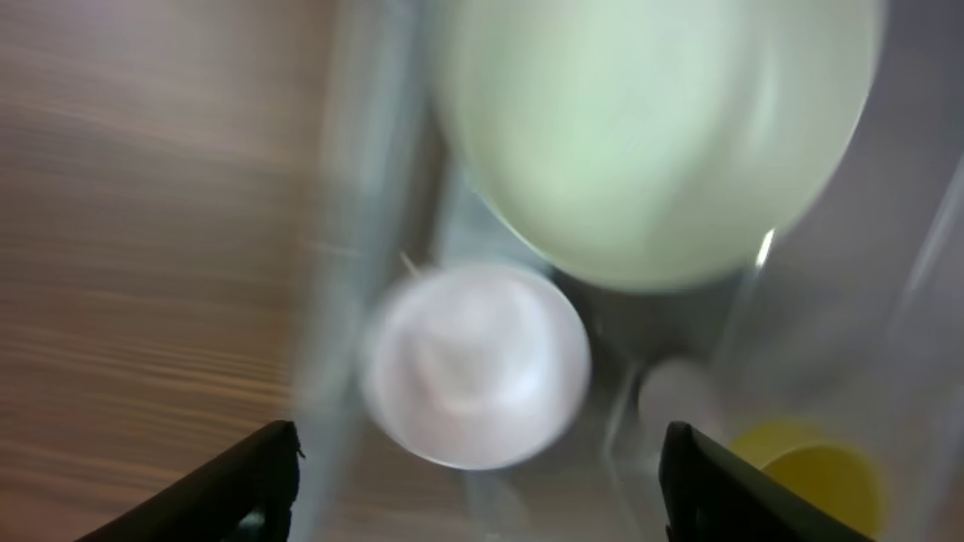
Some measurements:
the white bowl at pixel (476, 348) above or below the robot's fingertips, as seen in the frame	above
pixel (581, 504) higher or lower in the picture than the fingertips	lower
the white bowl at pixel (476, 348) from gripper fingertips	9 inches
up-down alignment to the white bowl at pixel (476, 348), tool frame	down 4 inches
